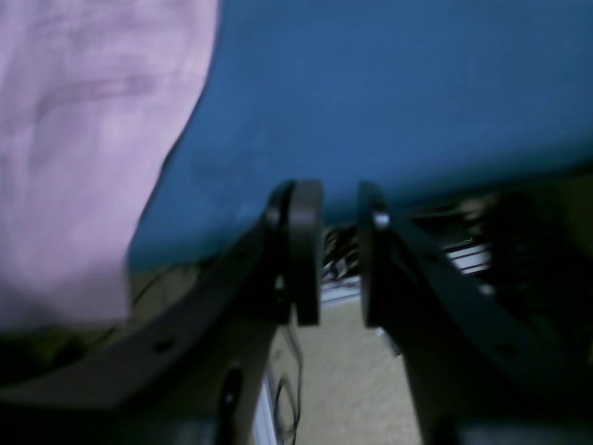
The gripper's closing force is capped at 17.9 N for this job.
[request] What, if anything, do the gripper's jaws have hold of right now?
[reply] Nothing; they look empty.
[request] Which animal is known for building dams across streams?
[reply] The beaver.
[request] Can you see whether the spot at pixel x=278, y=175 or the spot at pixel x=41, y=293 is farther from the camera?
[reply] The spot at pixel x=41, y=293
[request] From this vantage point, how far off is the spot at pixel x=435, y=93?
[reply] 21.4 cm
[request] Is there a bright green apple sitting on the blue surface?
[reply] No, there isn't.
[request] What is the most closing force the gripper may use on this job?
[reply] The closing force may be at most 17.9 N.
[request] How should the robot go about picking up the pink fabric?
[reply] Pinch a loose edge or fold gently and lift slowly so it doesn't snag or drag.
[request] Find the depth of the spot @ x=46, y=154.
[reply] 28.7 cm
